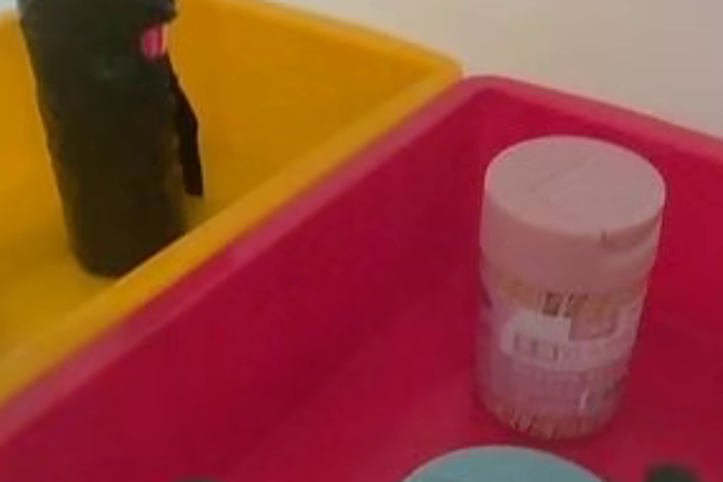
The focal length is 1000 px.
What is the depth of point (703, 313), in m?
0.338
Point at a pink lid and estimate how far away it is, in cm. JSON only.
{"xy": [572, 204], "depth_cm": 26.6}
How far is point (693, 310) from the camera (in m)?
0.340
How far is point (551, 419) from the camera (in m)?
0.298
